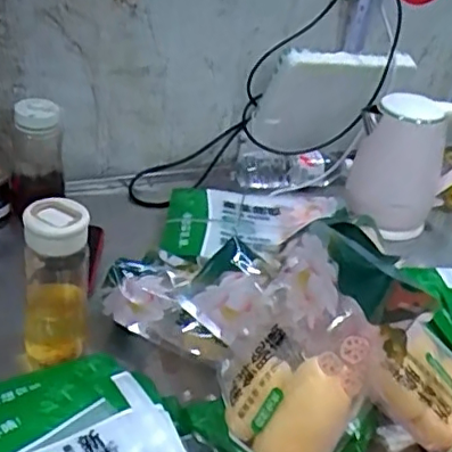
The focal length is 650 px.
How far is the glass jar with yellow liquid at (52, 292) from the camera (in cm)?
77.2
